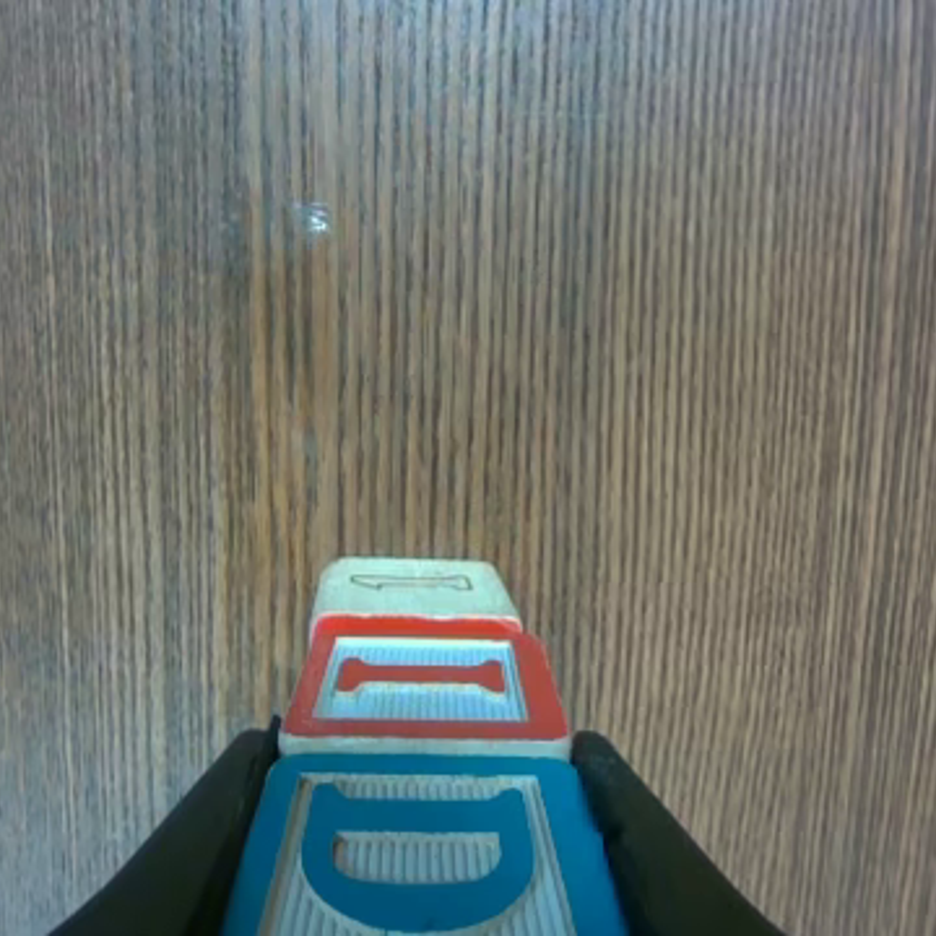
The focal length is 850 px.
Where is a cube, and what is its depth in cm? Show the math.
Pixel: (412, 843)
Endpoints: (248, 845), (601, 845)
Size in the image = 601 − 248 = 353 px
Actual size ≈ 3.0 cm
Depth = focal length × actual size / size in the image = 850 × 3.0 / 353 = 7.2 cm
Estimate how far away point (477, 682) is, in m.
0.093
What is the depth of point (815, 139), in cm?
14.0
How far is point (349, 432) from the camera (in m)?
0.142
